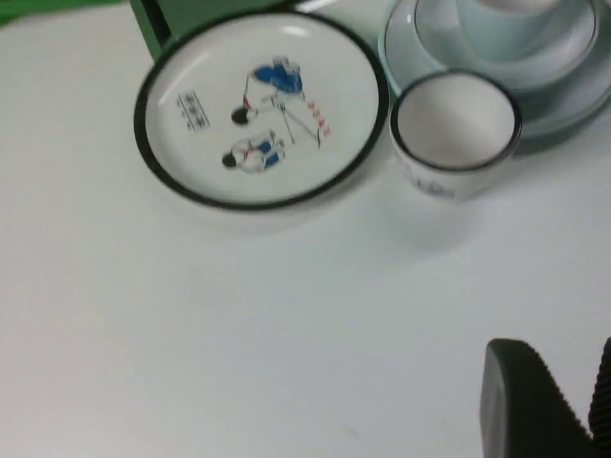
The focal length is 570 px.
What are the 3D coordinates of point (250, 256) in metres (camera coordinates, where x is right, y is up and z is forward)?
(-0.037, -0.019, 0.391)

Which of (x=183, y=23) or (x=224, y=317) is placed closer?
(x=224, y=317)

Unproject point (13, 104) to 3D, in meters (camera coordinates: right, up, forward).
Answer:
(-0.231, 0.099, 0.475)

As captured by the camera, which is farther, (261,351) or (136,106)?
(136,106)

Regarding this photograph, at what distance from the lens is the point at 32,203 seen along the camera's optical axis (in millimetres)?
431

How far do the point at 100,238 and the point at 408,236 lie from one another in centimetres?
21.3

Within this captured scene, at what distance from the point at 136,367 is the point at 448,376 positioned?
194 mm

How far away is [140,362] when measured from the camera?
37.0 centimetres

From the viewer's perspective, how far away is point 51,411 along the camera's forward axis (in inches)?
14.31

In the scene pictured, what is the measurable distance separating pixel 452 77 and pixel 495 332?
0.158m

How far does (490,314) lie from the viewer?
354 millimetres

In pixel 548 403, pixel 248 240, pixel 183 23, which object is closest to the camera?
pixel 548 403

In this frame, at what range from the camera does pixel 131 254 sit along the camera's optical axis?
403 mm

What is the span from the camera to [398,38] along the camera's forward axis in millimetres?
436

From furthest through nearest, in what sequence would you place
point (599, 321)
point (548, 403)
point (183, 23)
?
1. point (183, 23)
2. point (599, 321)
3. point (548, 403)

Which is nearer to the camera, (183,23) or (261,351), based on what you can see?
(261,351)

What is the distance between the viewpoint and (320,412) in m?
0.342

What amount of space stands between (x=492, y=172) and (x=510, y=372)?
0.814 feet

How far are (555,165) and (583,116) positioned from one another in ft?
0.156

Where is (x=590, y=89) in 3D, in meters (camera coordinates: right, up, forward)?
(0.202, 0.099, 0.400)

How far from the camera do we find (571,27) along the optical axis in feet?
1.276

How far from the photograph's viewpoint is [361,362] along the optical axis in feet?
1.152

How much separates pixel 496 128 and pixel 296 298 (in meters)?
0.164
